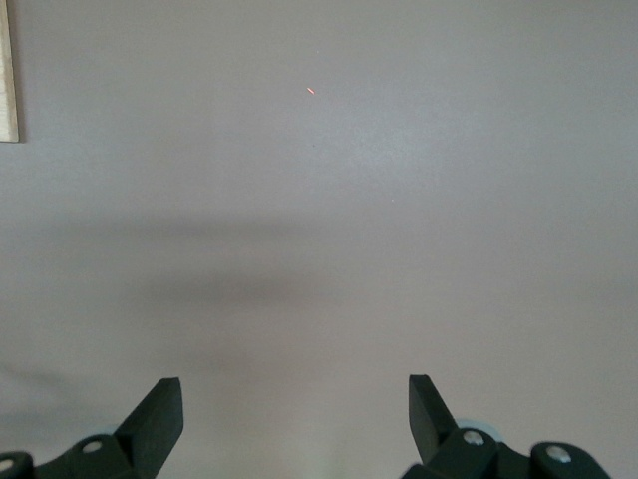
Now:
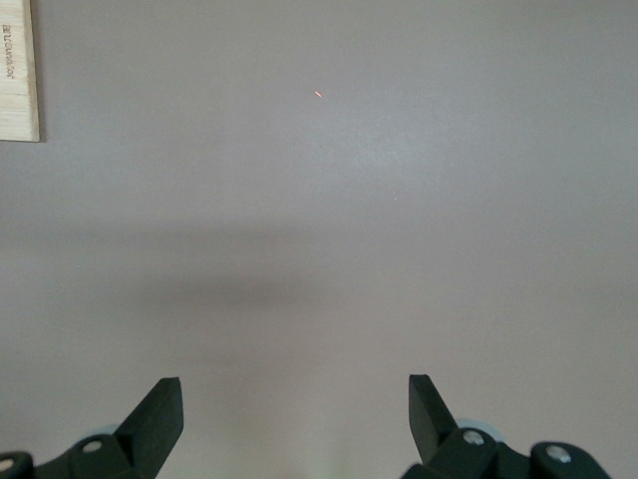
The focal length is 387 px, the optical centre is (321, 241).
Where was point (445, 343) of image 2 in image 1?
[445, 350]
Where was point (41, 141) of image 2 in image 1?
[20, 141]
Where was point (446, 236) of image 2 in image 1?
[445, 238]
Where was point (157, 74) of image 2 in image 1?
[141, 71]
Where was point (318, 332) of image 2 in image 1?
[313, 340]
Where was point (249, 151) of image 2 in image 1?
[239, 151]
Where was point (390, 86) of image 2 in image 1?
[386, 82]
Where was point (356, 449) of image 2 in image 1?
[353, 460]
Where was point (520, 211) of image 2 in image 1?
[523, 212]
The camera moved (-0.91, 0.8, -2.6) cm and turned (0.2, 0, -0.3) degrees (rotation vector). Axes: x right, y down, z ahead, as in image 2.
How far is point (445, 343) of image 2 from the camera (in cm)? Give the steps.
Same point in image 1: (445, 350)
Lens distortion: small
Corrected for the turn = (445, 350) rotated by (-0.2, 0, 0.3) degrees = (445, 352)
Parallax in y = 352 - 343 = 9 px, too small to triangulate
Depth by eye ≈ 63.5 cm
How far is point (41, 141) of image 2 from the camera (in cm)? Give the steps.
Same point in image 1: (20, 141)
Lens distortion: small
Corrected for the turn = (20, 141) rotated by (-0.2, 0, 0.3) degrees = (21, 141)
Parallax in x = 21 - 41 = -20 px
Pixels from centre = 21 - 321 = -300 px
Depth = (focal length · move right - pixels from centre · move ahead) / parallax = (387 · (-0.91) - (-300) · (-2.6)) / (-20) = (-352.17 - 780) / (-20) = -1132.17 / (-20) = 56.6 cm
